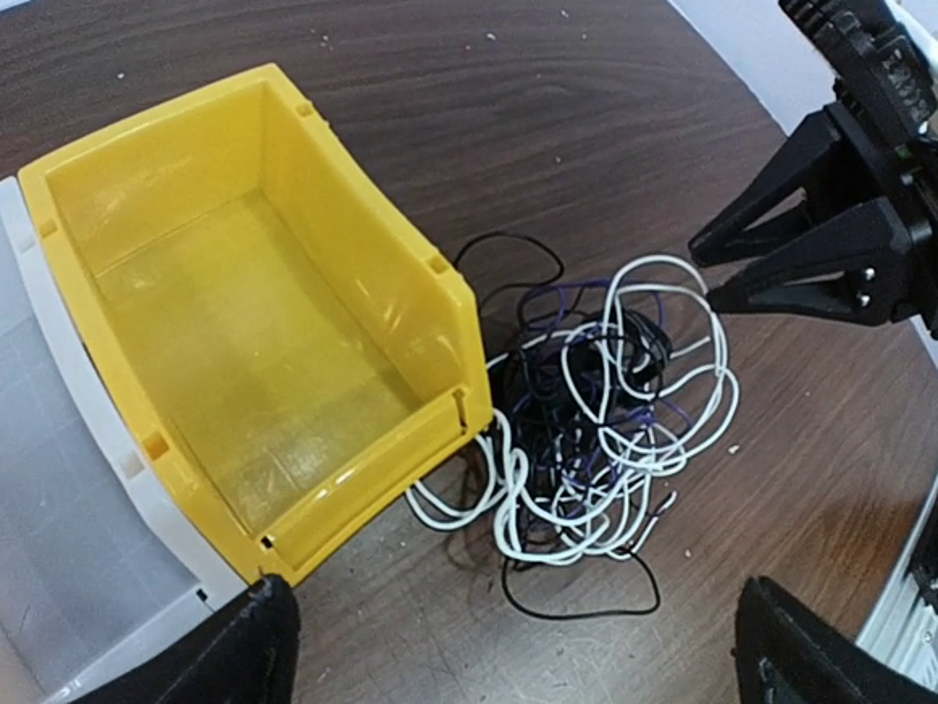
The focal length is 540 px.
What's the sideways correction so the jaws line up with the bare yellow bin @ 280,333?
The left/right gap between the gripper fingers and the bare yellow bin @ 280,333 measures 10.9 cm left.
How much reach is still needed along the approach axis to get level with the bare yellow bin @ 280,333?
Looking down the gripper's axis, the fingertips are behind the bare yellow bin @ 280,333 by 14.9 cm.
